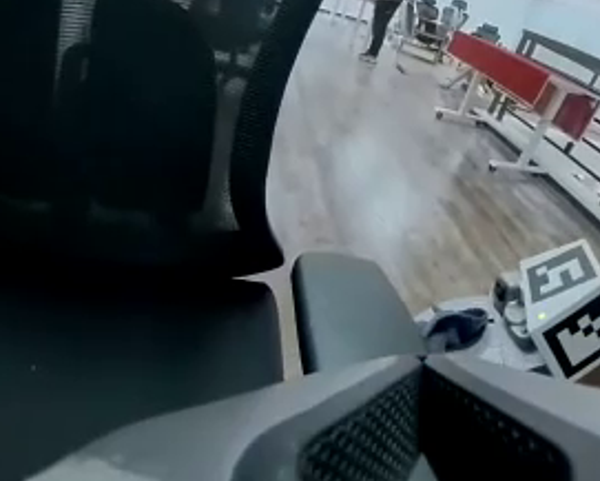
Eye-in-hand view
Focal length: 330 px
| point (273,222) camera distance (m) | 1.32 |
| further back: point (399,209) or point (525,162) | point (525,162) |
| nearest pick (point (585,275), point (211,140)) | point (585,275) |
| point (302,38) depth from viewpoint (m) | 0.31 |
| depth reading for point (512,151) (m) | 2.36 |
